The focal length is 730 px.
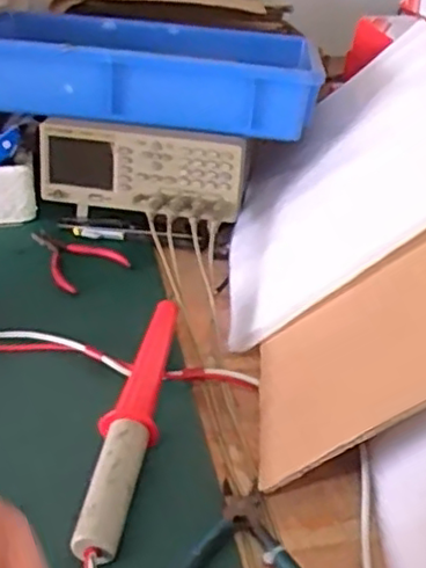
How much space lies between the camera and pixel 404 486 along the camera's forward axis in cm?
50.1

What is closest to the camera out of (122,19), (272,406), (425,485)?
(425,485)

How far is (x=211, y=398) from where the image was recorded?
0.620 meters

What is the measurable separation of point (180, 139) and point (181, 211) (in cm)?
7.2

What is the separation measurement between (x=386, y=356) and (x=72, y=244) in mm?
394

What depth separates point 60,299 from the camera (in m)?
0.730

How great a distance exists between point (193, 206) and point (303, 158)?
0.479 feet

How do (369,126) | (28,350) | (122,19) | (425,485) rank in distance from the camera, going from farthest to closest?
(122,19)
(369,126)
(28,350)
(425,485)

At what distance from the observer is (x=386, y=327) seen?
542 mm

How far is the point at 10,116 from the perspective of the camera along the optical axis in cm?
79.3

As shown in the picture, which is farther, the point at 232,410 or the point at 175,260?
the point at 175,260

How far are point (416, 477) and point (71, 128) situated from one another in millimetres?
470

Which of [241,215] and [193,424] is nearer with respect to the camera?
[193,424]

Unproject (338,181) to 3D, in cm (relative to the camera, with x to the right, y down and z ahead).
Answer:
(12.3, -10.0, 70.7)

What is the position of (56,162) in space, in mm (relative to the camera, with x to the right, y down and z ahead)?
(-162, -126, 758)

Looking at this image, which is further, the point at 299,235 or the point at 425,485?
the point at 299,235

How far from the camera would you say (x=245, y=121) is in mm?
738

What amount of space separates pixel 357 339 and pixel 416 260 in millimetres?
75

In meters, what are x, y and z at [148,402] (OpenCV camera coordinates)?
(-0.048, 0.089, 0.559)

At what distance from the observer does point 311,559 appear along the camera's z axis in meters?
0.501

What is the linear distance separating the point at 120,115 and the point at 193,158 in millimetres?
95

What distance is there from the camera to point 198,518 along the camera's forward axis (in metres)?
0.501

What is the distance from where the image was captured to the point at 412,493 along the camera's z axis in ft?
1.612
